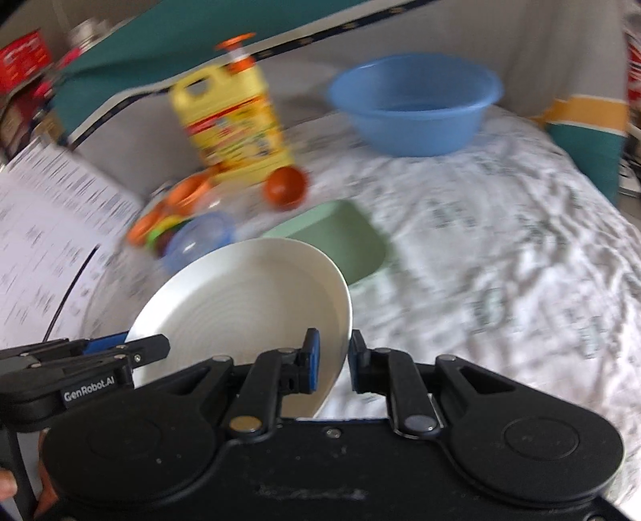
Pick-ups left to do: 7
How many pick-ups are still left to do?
7 pick-ups
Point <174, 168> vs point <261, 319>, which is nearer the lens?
point <261, 319>
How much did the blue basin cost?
Can't tell from the photo
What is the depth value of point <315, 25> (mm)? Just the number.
417
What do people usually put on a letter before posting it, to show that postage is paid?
A stamp
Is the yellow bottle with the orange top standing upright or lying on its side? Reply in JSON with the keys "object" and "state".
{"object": "yellow bottle", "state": "upright"}
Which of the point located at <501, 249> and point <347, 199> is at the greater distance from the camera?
point <347, 199>
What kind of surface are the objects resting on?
A wrinkled, pale patterned cloth
